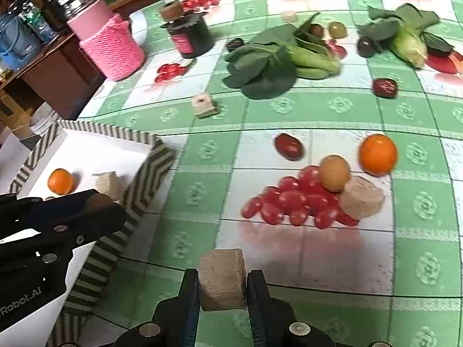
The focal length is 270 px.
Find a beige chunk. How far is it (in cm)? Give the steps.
Location: (223, 275)
Edges: (221, 249), (223, 309)
Apparent size = sqrt((223 - 221)**2 + (309 - 249)**2) = 60 px
Real size ~ 2.6 cm
Depth = focal length * real size / apparent size = 270 * 2.6 / 60 = 11.7 cm
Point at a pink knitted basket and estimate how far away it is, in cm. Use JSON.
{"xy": [114, 50], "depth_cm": 36.0}
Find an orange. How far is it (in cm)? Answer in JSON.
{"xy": [376, 152], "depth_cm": 17.6}
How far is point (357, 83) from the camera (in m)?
0.242
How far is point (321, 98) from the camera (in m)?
0.248
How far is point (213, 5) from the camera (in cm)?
40.4
